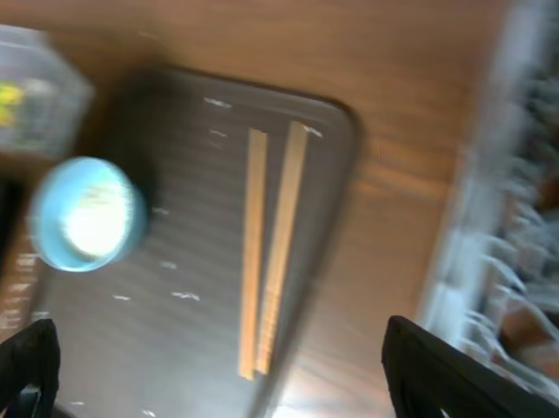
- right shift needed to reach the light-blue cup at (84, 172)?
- no
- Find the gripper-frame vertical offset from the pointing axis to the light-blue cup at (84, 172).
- The gripper should go 2.7 in down.
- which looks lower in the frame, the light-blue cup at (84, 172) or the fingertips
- The fingertips are lower in the frame.
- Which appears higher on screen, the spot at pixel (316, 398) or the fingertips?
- In the picture, the fingertips appear higher than the spot at pixel (316, 398).
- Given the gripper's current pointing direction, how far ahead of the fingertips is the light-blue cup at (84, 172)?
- Still 13.3 in.
